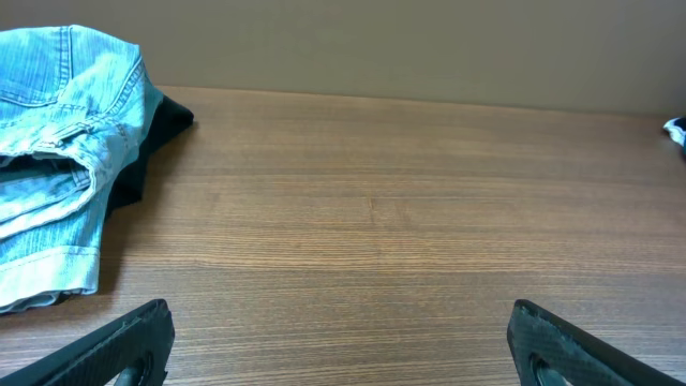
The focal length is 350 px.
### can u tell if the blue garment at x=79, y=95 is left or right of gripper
left

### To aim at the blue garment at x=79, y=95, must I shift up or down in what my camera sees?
up

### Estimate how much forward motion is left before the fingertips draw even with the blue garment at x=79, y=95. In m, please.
0.270 m

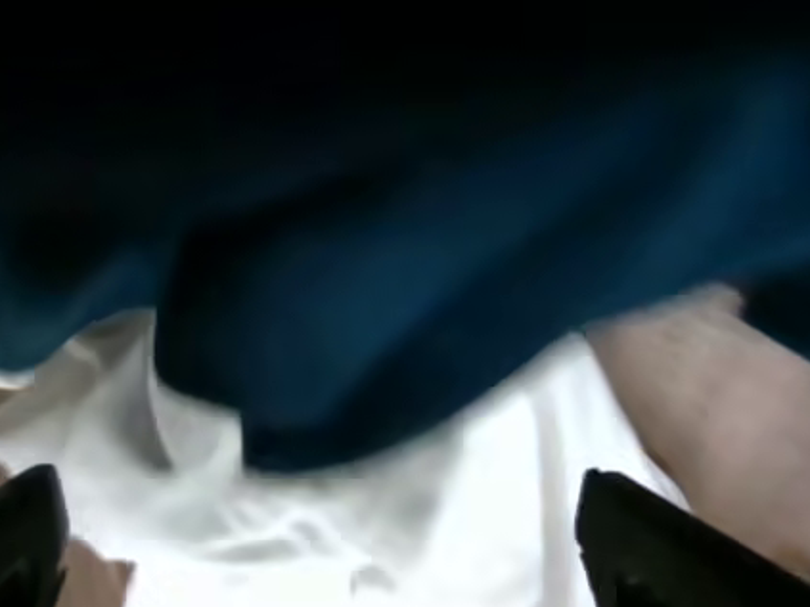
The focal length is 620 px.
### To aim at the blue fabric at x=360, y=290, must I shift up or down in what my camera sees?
up

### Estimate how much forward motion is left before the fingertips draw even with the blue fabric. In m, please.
0.007 m

